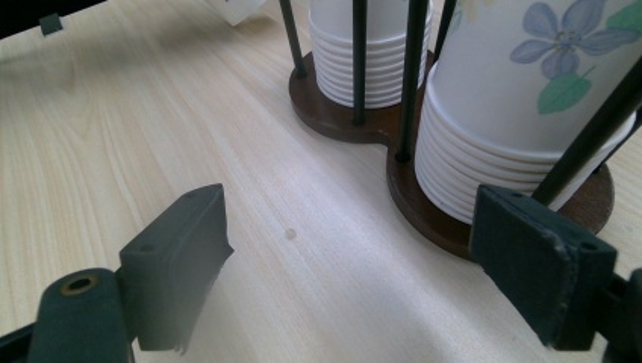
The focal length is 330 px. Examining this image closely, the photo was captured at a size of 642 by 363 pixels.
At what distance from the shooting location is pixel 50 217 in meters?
0.20

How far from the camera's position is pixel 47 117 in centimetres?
26.5

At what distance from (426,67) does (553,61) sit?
0.14m

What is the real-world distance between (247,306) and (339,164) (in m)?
0.09

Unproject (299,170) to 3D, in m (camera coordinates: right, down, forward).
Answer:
(-0.013, -0.006, 0.200)

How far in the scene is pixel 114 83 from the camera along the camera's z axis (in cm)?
28.3

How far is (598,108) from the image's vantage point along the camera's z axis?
0.09 metres

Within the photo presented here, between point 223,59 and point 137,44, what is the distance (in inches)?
4.18

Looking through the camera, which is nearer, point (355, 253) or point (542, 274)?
point (542, 274)

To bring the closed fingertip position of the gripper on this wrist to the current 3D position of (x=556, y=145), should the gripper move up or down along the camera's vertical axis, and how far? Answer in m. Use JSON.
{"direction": "up", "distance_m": 0.018}

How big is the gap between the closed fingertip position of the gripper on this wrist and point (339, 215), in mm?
66

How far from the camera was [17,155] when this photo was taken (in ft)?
0.79

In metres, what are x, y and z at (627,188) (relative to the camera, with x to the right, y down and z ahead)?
(0.157, 0.004, 0.167)

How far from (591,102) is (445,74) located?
0.04 m

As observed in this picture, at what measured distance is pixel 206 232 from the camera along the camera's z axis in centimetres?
8.2

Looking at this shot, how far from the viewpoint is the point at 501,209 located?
0.270ft

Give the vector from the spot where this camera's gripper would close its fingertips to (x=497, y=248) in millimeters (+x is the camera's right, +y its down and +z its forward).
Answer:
(37, 11, -28)

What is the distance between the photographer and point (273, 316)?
150 millimetres

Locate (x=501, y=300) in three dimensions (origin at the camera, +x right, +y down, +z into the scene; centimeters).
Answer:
(7.9, 5.2, 14.2)

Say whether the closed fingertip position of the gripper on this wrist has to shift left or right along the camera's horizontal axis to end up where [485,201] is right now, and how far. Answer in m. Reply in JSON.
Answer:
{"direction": "right", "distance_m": 0.036}

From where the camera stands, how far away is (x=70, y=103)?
0.27m

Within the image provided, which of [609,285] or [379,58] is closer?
[609,285]

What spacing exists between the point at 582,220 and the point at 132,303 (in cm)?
17.6

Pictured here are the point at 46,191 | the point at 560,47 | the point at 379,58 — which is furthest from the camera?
the point at 46,191

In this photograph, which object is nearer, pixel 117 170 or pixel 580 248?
pixel 580 248

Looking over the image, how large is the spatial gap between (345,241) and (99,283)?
4.78 inches

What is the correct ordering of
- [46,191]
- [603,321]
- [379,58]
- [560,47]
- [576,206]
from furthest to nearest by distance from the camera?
[46,191] > [379,58] > [576,206] > [560,47] > [603,321]
